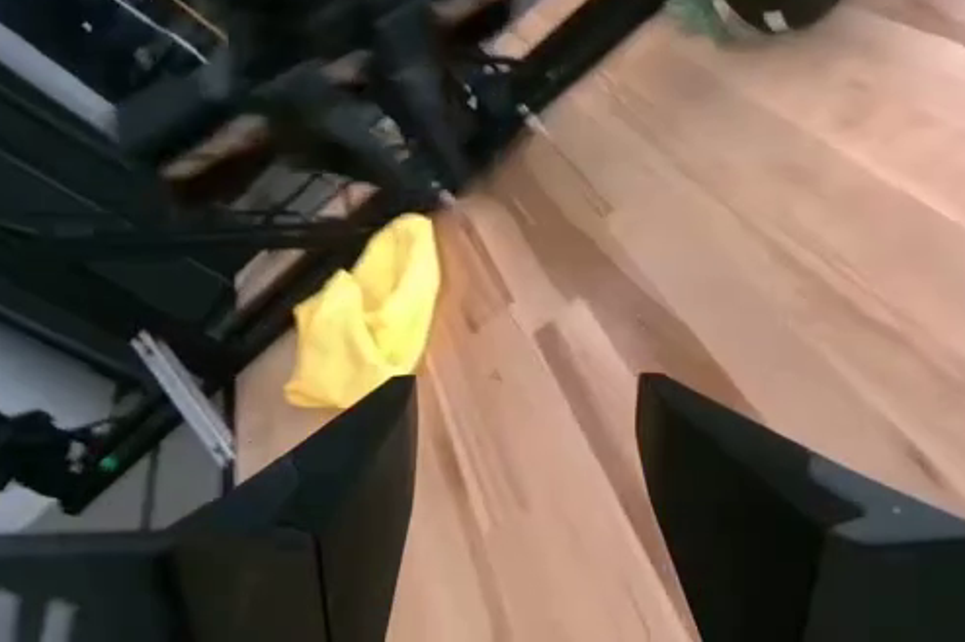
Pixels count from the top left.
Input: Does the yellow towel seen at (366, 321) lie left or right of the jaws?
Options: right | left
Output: left
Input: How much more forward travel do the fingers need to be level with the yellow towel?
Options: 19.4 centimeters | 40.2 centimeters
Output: 40.2 centimeters
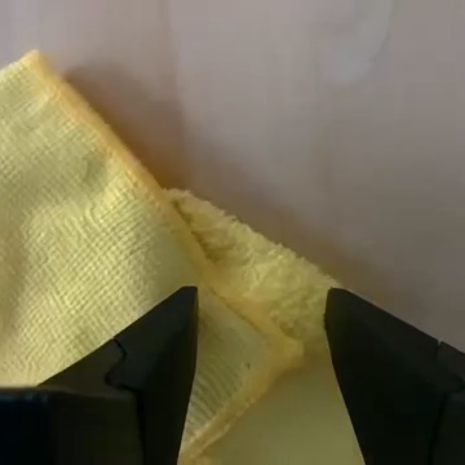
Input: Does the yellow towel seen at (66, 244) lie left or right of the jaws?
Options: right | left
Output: left
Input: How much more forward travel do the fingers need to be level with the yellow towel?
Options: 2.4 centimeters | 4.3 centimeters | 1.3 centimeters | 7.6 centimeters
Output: 1.3 centimeters
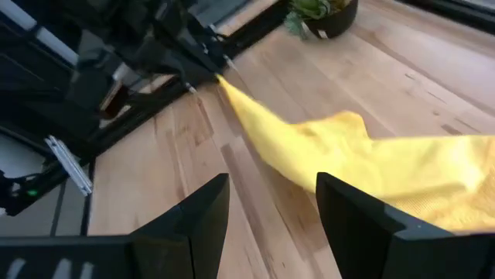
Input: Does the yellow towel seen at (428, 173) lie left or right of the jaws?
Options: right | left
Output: right
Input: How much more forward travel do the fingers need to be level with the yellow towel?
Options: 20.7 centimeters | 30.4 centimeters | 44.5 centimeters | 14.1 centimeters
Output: 14.1 centimeters
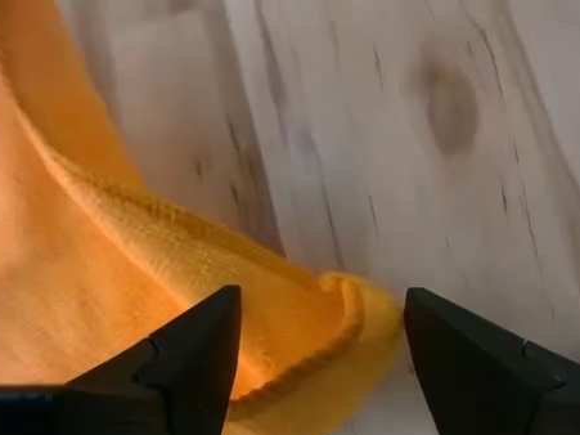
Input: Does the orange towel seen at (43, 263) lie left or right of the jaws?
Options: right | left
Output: left
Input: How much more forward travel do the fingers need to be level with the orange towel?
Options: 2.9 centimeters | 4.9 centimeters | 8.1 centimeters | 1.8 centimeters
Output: 2.9 centimeters
